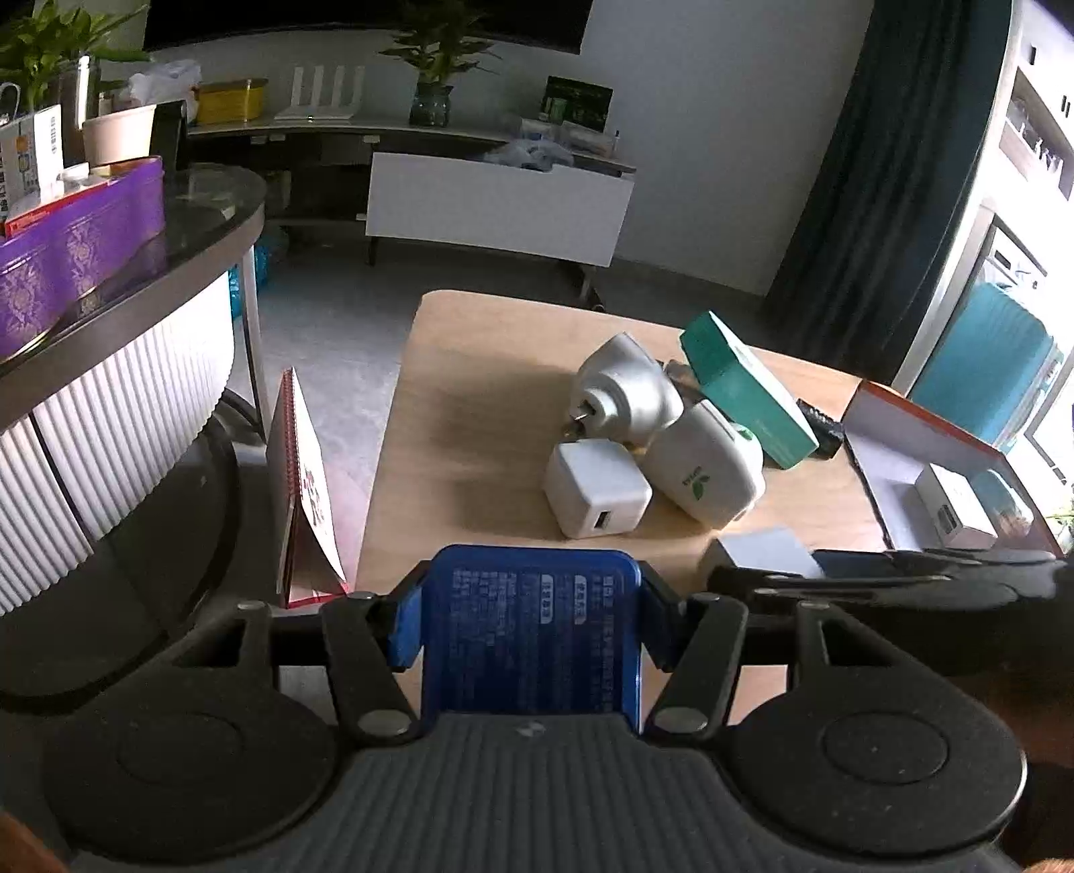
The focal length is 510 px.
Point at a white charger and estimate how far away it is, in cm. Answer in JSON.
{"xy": [598, 492], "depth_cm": 21.9}
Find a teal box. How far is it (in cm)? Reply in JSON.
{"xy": [744, 389], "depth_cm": 27.1}
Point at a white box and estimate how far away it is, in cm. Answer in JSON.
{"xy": [960, 520], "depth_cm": 27.2}
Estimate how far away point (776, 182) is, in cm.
131.6
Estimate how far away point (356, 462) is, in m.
0.746
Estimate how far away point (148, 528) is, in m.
0.515
